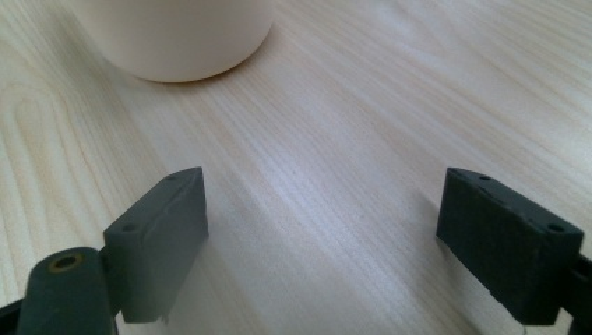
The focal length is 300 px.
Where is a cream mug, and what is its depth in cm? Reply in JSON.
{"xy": [175, 41], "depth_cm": 11.2}
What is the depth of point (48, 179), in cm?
11.4
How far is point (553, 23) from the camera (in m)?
0.155
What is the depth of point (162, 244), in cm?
6.6
